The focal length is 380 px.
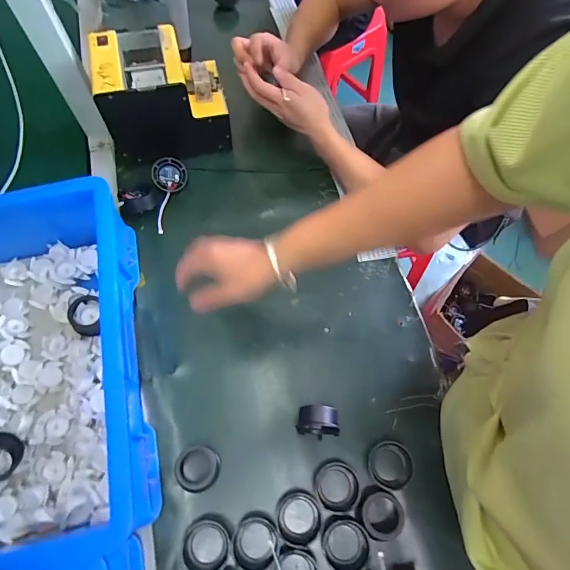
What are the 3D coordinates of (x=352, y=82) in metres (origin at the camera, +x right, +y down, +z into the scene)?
(0.270, -0.810, 1.542)

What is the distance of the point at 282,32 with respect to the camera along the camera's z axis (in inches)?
32.58

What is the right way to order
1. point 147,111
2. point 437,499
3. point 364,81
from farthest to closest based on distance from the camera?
point 364,81
point 147,111
point 437,499

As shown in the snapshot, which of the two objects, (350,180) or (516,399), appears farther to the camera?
(350,180)

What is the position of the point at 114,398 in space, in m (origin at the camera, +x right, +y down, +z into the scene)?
(-0.197, 0.131, 0.445)

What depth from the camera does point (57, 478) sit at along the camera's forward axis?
457mm

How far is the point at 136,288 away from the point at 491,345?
46.6 centimetres

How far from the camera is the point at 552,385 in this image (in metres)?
0.203

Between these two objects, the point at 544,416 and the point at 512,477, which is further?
the point at 512,477

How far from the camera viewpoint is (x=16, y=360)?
50.5 centimetres

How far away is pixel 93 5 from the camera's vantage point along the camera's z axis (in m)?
0.781

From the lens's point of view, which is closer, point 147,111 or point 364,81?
point 147,111

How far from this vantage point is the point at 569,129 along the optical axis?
0.684 ft

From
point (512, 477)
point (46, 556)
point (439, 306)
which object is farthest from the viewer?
point (439, 306)

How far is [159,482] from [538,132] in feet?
1.647

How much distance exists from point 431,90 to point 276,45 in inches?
10.20

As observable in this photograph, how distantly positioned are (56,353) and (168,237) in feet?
0.735

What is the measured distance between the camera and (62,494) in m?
0.424

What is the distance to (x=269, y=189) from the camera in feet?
2.073

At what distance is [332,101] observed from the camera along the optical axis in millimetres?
692

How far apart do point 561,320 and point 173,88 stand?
53.5 cm

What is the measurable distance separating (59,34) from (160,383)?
489 millimetres

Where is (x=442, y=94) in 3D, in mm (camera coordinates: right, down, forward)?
(250, -302, 610)
